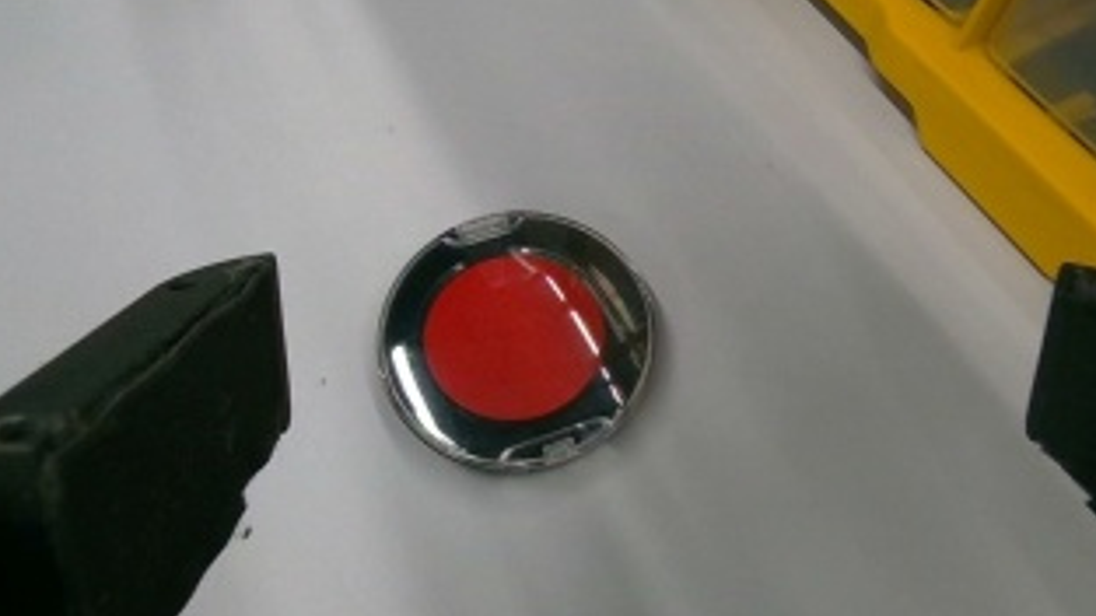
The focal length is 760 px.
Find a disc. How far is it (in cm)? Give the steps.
Pixel: (516, 337)
Endpoints: (379, 343), (653, 343)
Apparent size = 653 − 379 = 274 px
Real size ≈ 6.2 cm
Depth = focal length × real size / apparent size = 760 × 6.2 / 274 = 17.2 cm
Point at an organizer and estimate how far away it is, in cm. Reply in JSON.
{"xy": [978, 120], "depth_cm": 18.8}
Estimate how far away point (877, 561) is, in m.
0.153
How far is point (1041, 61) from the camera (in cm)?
18.2
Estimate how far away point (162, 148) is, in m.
0.204
